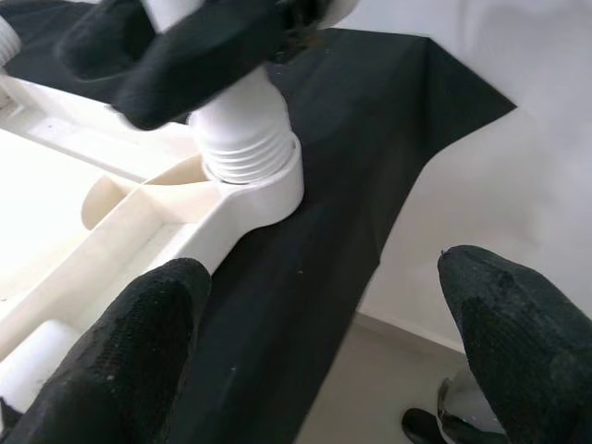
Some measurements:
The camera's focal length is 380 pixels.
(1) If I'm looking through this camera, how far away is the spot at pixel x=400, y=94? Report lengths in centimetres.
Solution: 35.7cm, roughly.
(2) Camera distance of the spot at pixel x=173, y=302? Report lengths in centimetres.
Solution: Somewhere near 8.2cm.
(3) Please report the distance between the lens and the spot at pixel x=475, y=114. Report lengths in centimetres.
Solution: Depth: 40.8cm.
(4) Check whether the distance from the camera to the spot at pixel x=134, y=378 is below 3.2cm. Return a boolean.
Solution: false
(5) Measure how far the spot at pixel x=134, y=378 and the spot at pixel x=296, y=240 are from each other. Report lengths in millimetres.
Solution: Approximately 190mm.
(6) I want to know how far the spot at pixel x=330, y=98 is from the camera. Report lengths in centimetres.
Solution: Somewhere near 34.7cm.
